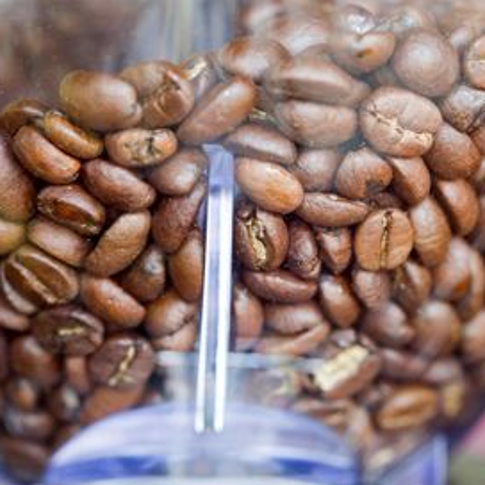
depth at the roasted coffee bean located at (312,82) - 0.20 m
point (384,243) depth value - 0.21 m
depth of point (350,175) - 0.20 m
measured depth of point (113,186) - 0.20 m
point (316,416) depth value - 0.23 m
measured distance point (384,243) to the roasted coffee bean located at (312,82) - 0.02 m
